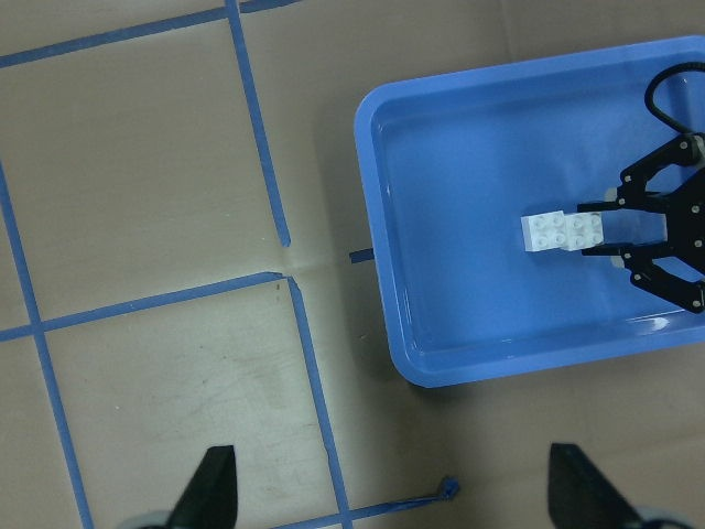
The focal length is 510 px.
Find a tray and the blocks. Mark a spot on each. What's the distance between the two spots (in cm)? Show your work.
Tray: pixel (464, 310), depth ≈ 47.6 cm
Blocks: pixel (561, 230), depth ≈ 45.2 cm
Offset in the image plane ≈ 10.8 cm
Depth offset = 47.6 − 45.2 = 2.4 cm
Total distance = √(offset in the image plane² + depth offset²) = √(10.8² + 2.4²) = 11.1 cm
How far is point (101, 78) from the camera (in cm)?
46.0
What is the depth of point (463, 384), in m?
0.48
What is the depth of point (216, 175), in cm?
46.7
